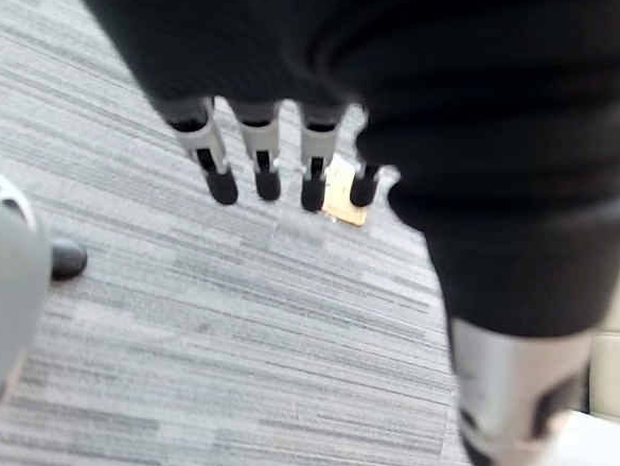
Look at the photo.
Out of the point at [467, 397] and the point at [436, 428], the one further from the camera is the point at [436, 428].
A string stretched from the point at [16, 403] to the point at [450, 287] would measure 613 mm.
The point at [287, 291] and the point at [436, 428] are 441 mm apart.
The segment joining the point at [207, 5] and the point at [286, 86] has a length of 18 mm.
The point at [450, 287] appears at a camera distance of 60 mm.
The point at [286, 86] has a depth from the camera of 64 mm.
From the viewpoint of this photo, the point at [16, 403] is 427 mm away.
